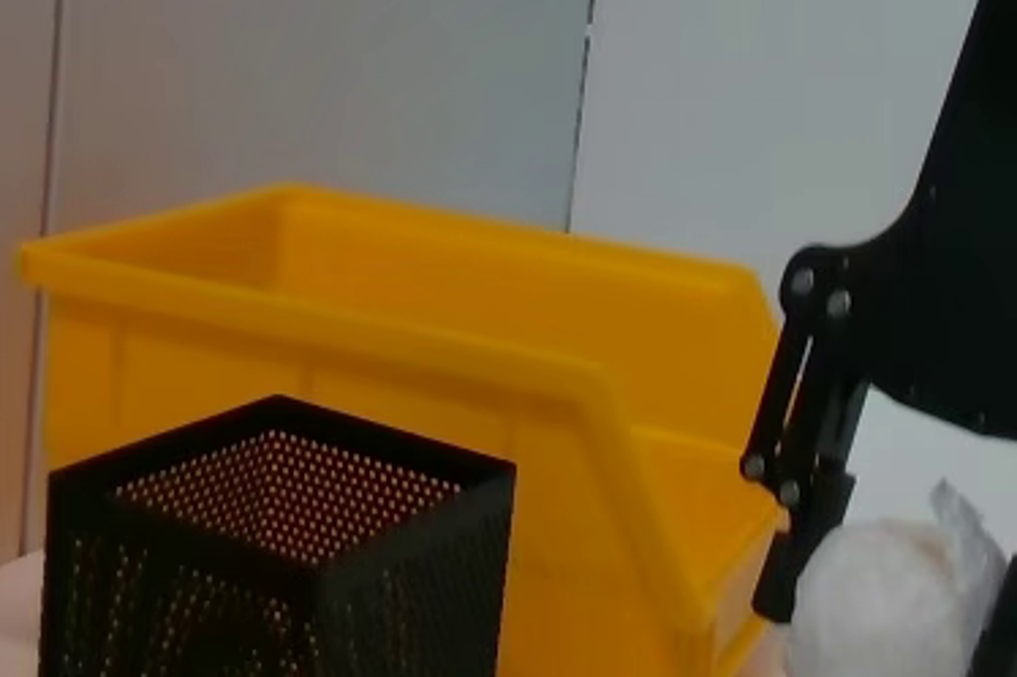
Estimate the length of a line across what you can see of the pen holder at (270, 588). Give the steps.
True span ≈ 9.8 cm
Opposite edges: (44, 575), (507, 575)
Span in the image = 507 − 44 = 463 px
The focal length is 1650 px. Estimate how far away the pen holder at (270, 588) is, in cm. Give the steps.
Depth = focal length × true span / span in the image = 1650 × 9.8 / 463 = 34.9 cm
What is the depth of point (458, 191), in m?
0.80
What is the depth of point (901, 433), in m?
0.79
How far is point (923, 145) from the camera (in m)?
0.86
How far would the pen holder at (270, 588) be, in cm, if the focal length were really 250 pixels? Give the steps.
Depth = focal length × true span / span in the image = 250 × 9.8 / 463 = 5.3 cm
